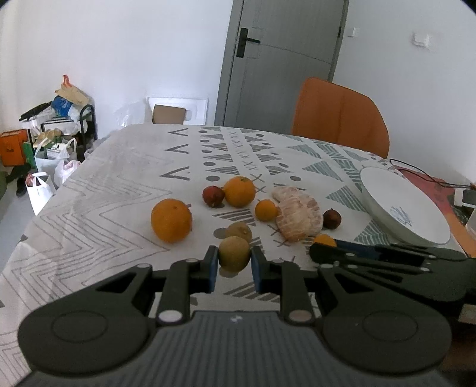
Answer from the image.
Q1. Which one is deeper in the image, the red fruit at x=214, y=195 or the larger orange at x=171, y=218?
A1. the red fruit

